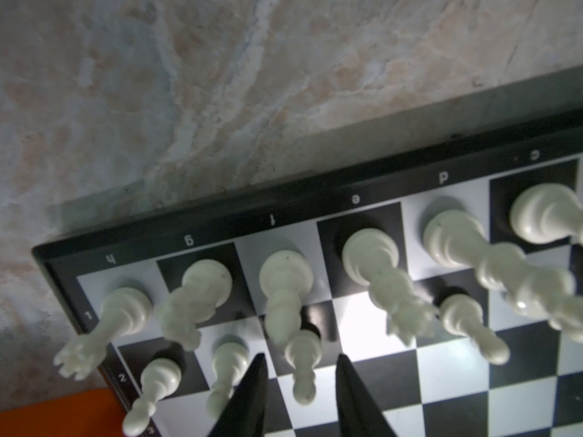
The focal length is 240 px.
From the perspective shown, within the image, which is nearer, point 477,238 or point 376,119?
point 477,238

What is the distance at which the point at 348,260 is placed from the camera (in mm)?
89

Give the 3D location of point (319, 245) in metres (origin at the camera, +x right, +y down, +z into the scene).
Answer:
(0.011, 0.010, 0.093)

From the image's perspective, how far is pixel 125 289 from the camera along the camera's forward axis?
0.098 metres

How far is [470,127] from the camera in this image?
97 mm

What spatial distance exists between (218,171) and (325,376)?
96 mm

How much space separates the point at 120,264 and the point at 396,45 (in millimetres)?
130

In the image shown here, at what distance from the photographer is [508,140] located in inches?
3.22

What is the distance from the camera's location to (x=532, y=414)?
4.50 inches

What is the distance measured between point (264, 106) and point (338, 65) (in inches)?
1.23

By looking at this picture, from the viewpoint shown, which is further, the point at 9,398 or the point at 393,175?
the point at 9,398

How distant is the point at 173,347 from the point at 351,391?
0.077m

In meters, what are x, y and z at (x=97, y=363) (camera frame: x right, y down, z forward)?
(-0.061, 0.043, 0.078)

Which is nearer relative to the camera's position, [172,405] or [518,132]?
[518,132]

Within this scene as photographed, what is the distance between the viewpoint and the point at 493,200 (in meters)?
0.087

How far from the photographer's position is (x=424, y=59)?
0.300 feet

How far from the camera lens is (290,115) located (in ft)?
0.321
